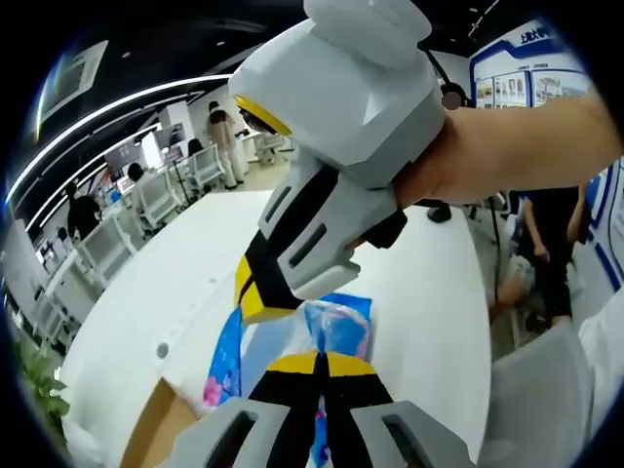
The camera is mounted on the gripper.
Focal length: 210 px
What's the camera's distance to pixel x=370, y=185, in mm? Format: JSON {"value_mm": 75}
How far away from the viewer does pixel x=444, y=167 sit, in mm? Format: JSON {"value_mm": 73}
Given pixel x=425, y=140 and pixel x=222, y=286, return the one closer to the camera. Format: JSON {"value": "pixel x=425, y=140"}
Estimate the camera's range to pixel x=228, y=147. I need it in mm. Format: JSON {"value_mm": 2643}
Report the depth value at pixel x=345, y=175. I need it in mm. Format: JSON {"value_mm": 84}
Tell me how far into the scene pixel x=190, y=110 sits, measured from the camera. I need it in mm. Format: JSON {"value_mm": 3693}
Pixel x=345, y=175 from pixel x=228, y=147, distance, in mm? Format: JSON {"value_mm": 3379}
